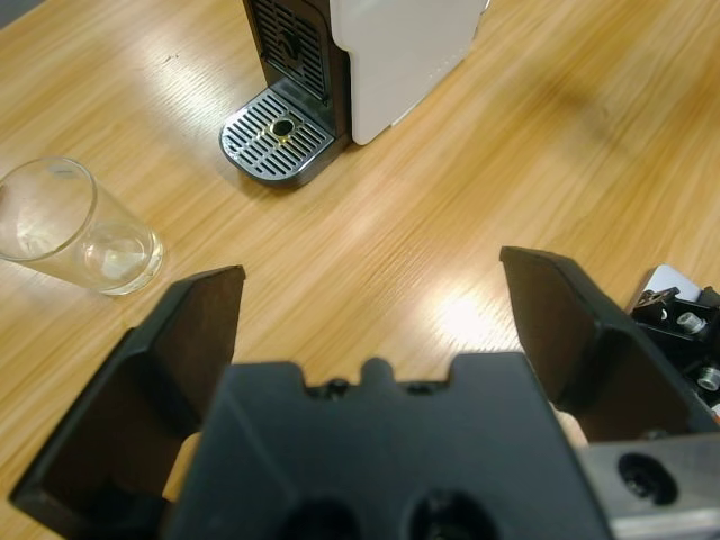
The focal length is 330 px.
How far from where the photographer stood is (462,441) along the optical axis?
0.151 feet

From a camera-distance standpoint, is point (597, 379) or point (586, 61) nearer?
point (597, 379)

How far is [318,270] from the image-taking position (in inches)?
11.15

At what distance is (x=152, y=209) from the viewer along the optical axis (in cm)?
29.2

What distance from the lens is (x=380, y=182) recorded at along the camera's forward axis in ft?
1.02

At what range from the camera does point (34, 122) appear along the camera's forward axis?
0.31m

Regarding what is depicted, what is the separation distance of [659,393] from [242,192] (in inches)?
12.25

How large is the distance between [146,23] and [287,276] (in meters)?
0.34

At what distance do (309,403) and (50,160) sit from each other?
270mm

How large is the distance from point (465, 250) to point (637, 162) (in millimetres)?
210

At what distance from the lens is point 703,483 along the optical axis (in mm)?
44

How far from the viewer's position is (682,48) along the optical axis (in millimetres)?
387

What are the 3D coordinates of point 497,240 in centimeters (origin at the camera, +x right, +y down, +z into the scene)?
(11.6, -4.6, 29.9)

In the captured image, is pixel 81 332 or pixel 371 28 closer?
pixel 371 28

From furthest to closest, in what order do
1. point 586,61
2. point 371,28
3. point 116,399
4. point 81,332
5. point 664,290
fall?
point 586,61 > point 664,290 > point 81,332 > point 371,28 > point 116,399

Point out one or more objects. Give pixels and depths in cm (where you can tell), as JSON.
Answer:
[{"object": "glass", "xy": [74, 225]}, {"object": "drip tray", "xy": [278, 135], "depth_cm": 28.9}]

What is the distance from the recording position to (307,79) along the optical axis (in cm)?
25.5

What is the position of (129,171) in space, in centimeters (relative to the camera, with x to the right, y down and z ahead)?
(-21.6, -10.9, 30.1)
